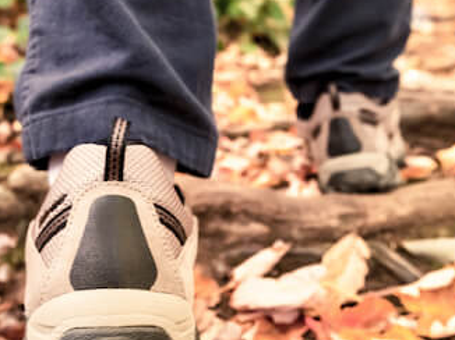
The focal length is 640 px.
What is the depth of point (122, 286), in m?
0.280
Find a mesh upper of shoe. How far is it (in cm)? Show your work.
Location: (133, 179)
Opposite edges: (53, 184), (173, 187)
Span in pixels = sqrt((173 - 53)^2 + (187 - 184)^2) = 120 px
True span ≈ 5.9 cm
Depth = focal length * true span / span in pixels = 640 * 5.9 / 120 = 31.5 cm
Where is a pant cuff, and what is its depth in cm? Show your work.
Location: (101, 127)
Opposite edges: (23, 126), (215, 141)
Span in pixels = sqrt((215 - 23)^2 + (141 - 126)^2) = 193 px
True span ≈ 9.8 cm
Depth = focal length * true span / span in pixels = 640 * 9.8 / 193 = 32.5 cm
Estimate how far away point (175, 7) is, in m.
0.340
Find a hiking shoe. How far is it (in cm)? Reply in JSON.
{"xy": [109, 283], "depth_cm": 28.0}
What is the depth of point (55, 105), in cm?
32.7
